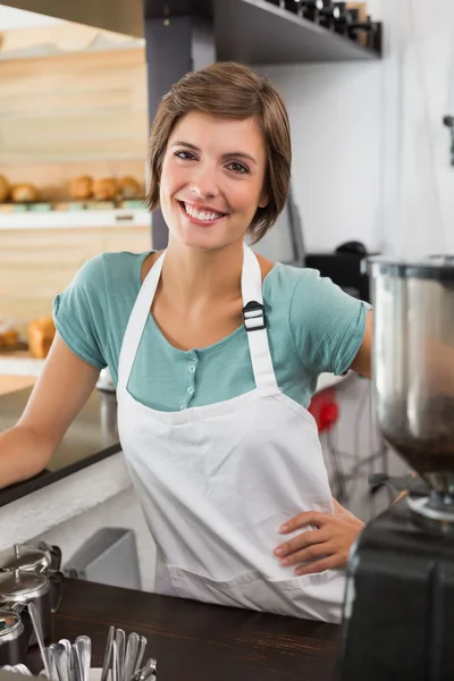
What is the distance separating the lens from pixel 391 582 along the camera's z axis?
70 cm

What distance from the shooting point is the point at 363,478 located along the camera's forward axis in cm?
322

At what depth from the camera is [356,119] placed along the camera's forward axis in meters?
3.14

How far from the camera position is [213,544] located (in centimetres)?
134

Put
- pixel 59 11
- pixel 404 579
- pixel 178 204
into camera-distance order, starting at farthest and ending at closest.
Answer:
pixel 59 11 > pixel 178 204 > pixel 404 579

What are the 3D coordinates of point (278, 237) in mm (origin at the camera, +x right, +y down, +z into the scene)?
(171, -341, 2896)

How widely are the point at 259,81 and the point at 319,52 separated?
169 cm

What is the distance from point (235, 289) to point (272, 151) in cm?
22

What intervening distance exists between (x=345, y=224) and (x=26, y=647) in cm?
238

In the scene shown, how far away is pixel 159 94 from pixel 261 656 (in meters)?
1.29

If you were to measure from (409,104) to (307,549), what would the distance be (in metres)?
2.14

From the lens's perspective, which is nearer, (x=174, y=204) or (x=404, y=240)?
(x=174, y=204)

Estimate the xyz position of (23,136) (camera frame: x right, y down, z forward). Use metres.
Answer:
(-0.75, -0.75, 3.22)

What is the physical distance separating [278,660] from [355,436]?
216 centimetres

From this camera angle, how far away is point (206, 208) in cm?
125

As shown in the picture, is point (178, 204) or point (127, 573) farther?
point (127, 573)

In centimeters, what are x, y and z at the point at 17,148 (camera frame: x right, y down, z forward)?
(-78, -72, 325)

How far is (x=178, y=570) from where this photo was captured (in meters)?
1.37

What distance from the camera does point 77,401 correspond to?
1399 millimetres

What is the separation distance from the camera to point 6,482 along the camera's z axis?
1.30m

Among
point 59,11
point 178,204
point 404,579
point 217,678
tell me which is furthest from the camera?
point 59,11

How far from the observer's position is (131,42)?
286 centimetres
